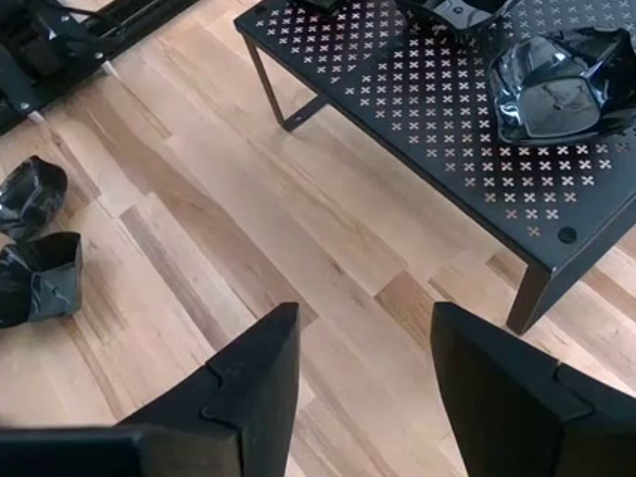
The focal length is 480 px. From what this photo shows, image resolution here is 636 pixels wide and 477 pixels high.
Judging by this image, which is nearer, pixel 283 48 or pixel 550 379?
pixel 550 379

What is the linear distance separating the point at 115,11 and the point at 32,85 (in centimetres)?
15.0

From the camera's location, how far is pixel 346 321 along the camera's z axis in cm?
41.2

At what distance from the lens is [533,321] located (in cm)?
37.4

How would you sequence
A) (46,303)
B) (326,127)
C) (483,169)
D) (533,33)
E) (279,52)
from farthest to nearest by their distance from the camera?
(326,127)
(46,303)
(279,52)
(533,33)
(483,169)

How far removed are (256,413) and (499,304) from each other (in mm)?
365

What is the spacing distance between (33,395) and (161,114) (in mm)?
322

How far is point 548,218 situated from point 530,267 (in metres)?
0.030

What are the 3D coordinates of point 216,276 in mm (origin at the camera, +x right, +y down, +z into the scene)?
(-95, 35, 455)

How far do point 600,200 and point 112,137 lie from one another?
503 mm

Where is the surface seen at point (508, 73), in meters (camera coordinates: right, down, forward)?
(0.115, -0.099, 0.287)

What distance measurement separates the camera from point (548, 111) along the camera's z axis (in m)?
0.276

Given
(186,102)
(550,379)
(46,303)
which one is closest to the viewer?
(550,379)

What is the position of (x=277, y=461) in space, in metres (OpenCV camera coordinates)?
(-0.007, 0.037, 0.081)

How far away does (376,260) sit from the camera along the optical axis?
0.432 m

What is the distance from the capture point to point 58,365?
0.443 metres

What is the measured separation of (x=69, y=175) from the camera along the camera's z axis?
1.800ft

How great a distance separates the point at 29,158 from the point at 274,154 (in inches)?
10.66

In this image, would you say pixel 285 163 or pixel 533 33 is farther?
pixel 285 163

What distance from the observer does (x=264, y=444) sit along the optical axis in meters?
0.071

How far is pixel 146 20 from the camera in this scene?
629 millimetres

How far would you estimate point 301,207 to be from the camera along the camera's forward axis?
18.53 inches

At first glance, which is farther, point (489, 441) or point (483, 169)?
point (483, 169)
